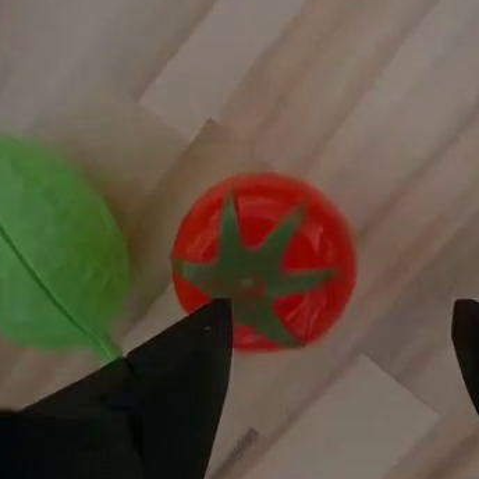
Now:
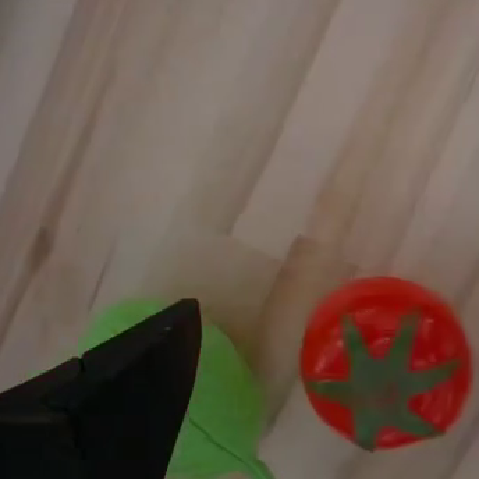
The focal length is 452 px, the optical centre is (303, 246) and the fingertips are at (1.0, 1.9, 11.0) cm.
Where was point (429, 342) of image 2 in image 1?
[309, 245]
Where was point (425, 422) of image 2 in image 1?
[287, 331]
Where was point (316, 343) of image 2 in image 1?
[195, 223]
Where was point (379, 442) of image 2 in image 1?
[234, 339]
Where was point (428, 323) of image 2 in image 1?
[315, 229]
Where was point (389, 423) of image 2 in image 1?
[248, 323]
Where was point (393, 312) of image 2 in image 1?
[277, 206]
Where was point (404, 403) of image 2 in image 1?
[268, 304]
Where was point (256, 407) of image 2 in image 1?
[120, 282]
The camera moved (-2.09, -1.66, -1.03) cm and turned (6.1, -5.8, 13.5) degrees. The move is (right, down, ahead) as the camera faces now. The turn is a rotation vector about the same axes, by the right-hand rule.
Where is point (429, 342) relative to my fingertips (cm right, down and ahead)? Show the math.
Match in image 1: (309, 245)
Lens distortion: small
Corrected for the turn = (309, 245) rotated by (-6.1, 5.8, -13.5) degrees = (360, 286)
Shift in x = 360 - 429 = -69 px
Pixels from centre = 360 - 303 = 57 px
Depth = (focal length * move right - pixels from centre * move ahead) / shift = (452 * (-2.09) - 57 * (-1.03)) / (-69) = (-944.68 - (-58.71)) / (-69) = -885.97 / (-69) = 12.8 cm
Right of the camera = (x - centre x) * depth / focal length = (429 - 303) * 12.8 / 452 = 3.6 cm
Down from the camera = (y - centre y) * depth / focal length = (342 - 246) * 12.8 / 452 = 2.7 cm
From the fingertips = (right, down, depth) - fingertips = (3.6, 2.7, 12.8) - (1.0, 1.9, 11.0) = (2.6, 0.8, 1.8) cm
Between the fingers? maybe
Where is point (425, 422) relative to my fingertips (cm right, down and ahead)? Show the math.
Match in image 1: (287, 331)
Lens distortion: small
Corrected for the turn = (287, 331) rotated by (-6.1, 5.8, -13.5) degrees = (359, 378)
Shift in x = 359 - 425 = -66 px
Pixels from centre = 359 - 303 = 56 px
Depth = (focal length * move right - pixels from centre * move ahead) / shift = (452 * (-2.09) - 56 * (-1.03)) / (-66) = (-944.68 - (-57.68)) / (-66) = -887 / (-66) = 13.4 cm
Right of the camera = (x - centre x) * depth / focal length = (425 - 303) * 13.4 / 452 = 3.6 cm
Down from the camera = (y - centre y) * depth / focal length = (422 - 246) * 13.4 / 452 = 5.2 cm
From the fingertips = (right, down, depth) - fingertips = (3.6, 5.2, 13.4) - (1.0, 1.9, 11.0) = (2.6, 3.3, 2.4) cm
Between the fingers? no
